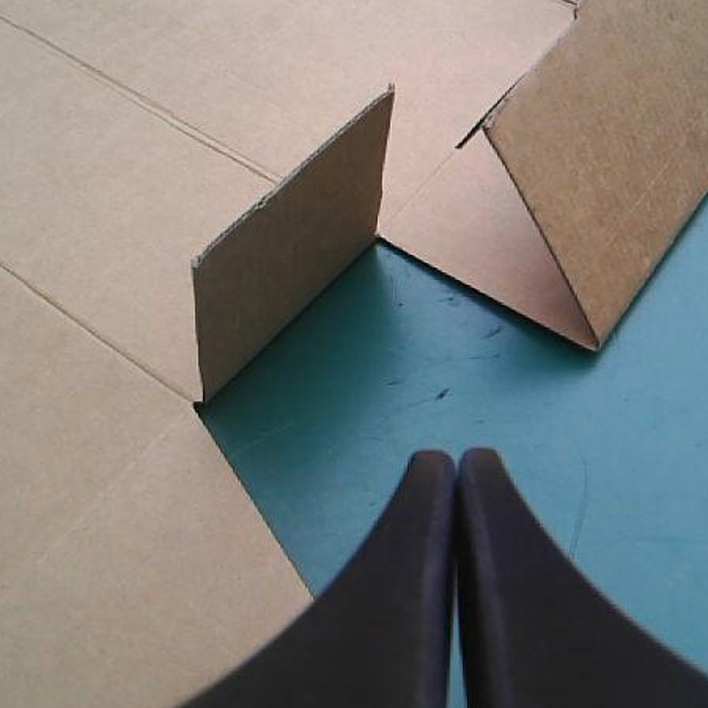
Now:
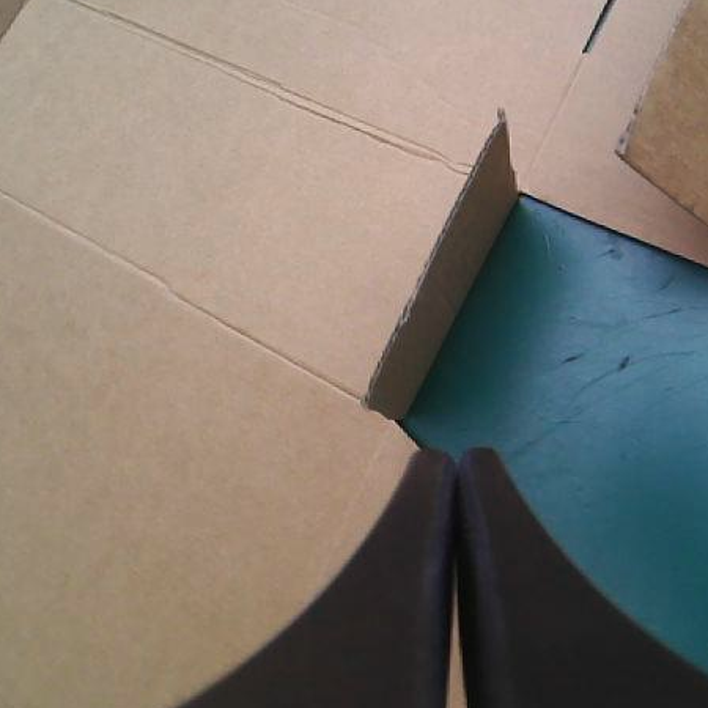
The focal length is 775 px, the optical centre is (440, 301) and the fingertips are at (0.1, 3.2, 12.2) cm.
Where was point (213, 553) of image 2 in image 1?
out of view
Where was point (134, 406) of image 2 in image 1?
out of view
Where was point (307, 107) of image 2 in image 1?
[193, 135]
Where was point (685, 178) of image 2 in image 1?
[533, 181]
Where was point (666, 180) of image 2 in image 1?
[518, 173]
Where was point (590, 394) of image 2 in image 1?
[404, 416]
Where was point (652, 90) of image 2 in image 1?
[520, 92]
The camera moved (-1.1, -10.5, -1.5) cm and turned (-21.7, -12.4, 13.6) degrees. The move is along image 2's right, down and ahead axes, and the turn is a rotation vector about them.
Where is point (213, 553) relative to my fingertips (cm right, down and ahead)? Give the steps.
In image 1: out of view, so can't triangulate
Estimated depth ~ 32.0 cm
Right of the camera = (x - centre x) * depth / focal length = (213 - 440) * 32.0 / 775 = -9.4 cm
Down from the camera = (y - centre y) * depth / focal length = (553 - 301) * 32.0 / 775 = 10.4 cm
Offset = (right, down, depth) - fingertips = (-9.4, 10.4, 32.0) - (0.1, 3.2, 12.2) = (-9.5, 7.2, 19.8) cm
Would the fingertips close on that exact spot? no
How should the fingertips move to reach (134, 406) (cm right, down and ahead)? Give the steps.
In image 1: out of view, so can't triangulate
Estimated depth ~ 34.5 cm
Right of the camera = (x - centre x) * depth / focal length = (134 - 440) * 34.5 / 775 = -13.6 cm
Down from the camera = (y - centre y) * depth / focal length = (406 - 301) * 34.5 / 775 = 4.7 cm
Offset = (right, down, depth) - fingertips = (-13.6, 4.7, 34.5) - (0.1, 3.2, 12.2) = (-13.7, 1.5, 22.3) cm
Would the fingertips close on that exact spot? no
